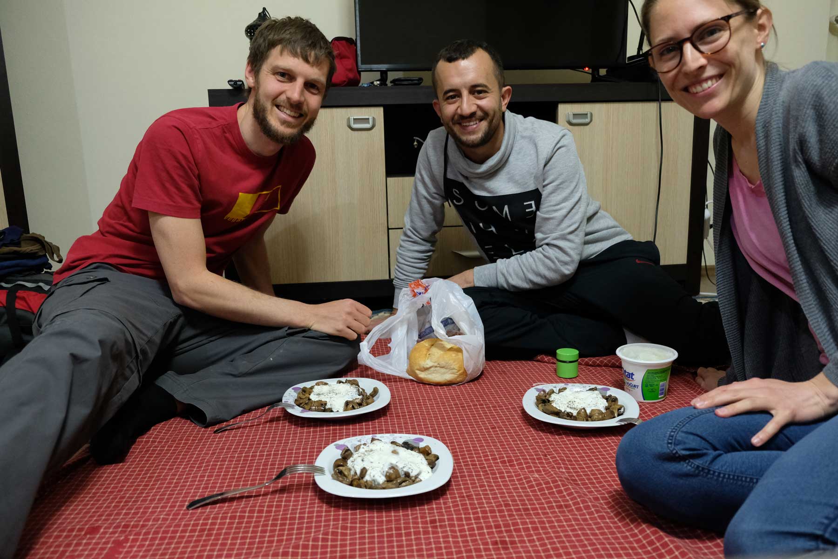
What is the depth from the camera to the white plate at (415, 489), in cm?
102.6
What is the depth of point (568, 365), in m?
1.58
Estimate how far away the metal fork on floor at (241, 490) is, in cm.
102.3
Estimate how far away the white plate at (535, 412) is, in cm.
128.4
